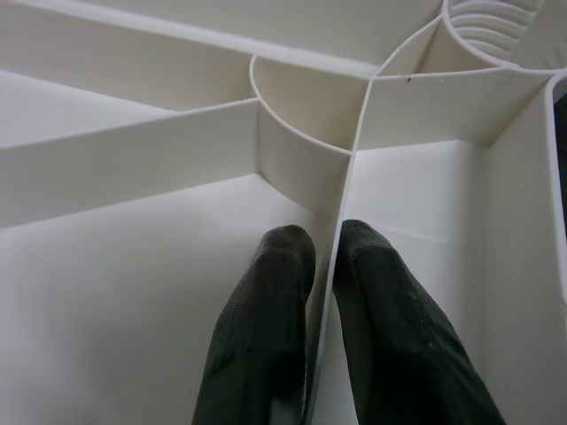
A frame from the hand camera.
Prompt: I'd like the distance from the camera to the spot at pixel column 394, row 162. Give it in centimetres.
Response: ~14.0 centimetres.

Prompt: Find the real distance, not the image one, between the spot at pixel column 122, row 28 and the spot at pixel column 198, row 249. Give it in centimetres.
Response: ~9.1 centimetres.

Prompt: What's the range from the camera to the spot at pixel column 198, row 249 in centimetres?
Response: ~12.9 centimetres.

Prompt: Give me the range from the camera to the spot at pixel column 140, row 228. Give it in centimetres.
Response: ~13.3 centimetres.

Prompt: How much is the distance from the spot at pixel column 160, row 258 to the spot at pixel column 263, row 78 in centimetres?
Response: ~7.4 centimetres.

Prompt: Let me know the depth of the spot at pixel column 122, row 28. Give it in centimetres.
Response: ~13.8 centimetres.

